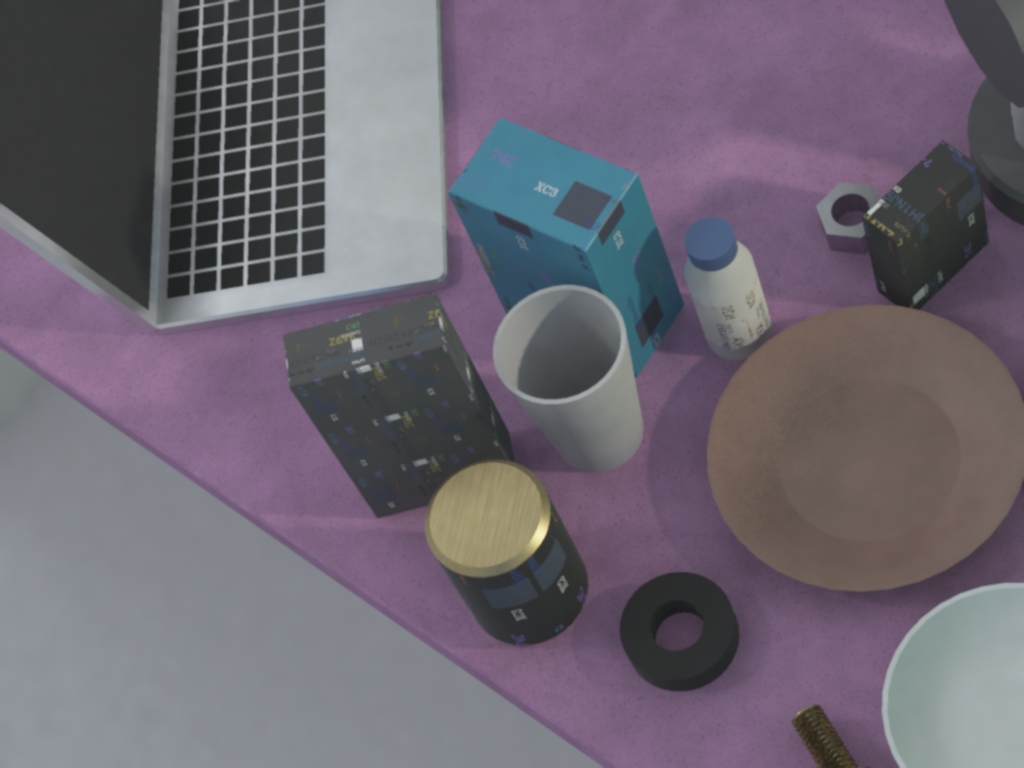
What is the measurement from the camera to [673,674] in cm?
138.2

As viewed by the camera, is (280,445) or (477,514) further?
(280,445)

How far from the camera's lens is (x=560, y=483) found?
1.48m

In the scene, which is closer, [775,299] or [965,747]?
[965,747]

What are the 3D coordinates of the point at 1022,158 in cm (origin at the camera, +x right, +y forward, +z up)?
(31.5, 147.3, 13.9)

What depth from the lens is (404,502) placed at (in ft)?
4.88

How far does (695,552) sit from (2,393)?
56.39 inches

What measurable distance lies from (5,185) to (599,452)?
1.335 feet

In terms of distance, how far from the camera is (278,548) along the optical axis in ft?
8.39

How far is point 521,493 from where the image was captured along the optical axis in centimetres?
135.9

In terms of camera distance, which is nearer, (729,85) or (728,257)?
(728,257)

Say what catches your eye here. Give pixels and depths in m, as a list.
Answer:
- can (507, 552): 1.343 m

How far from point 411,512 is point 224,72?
38.5cm

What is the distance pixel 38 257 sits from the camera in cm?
166.8

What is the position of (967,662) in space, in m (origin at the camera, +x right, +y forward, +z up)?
(0.259, 1.357, -0.158)

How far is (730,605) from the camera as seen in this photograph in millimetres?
1394

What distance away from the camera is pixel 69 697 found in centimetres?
253.3

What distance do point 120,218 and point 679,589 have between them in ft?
1.54
